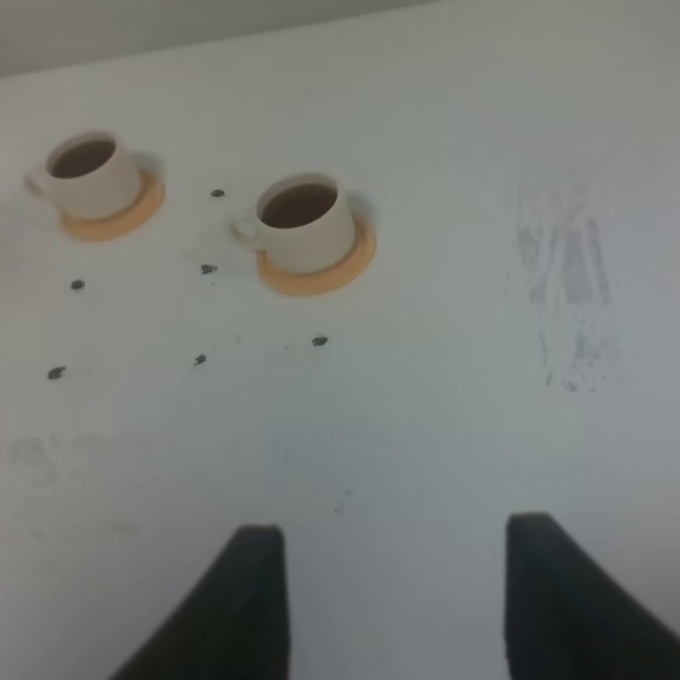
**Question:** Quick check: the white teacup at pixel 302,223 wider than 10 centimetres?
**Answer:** Nope.

